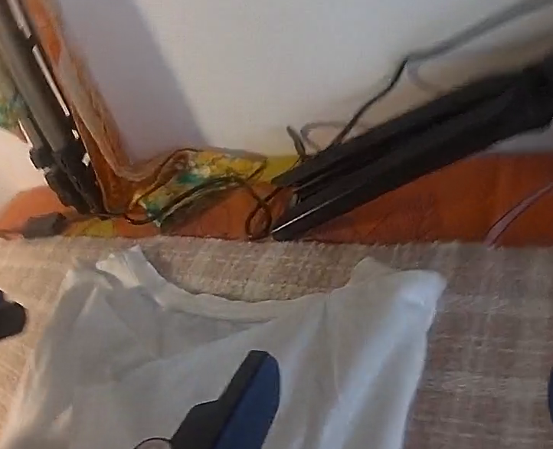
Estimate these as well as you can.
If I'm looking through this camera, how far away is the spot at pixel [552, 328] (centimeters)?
16.4
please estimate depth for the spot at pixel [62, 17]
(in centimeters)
31.4
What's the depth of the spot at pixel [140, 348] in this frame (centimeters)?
24.0
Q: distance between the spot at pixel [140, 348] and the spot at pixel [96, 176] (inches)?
6.8
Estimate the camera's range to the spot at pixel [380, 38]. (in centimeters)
23.9
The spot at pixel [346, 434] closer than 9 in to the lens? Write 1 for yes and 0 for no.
1
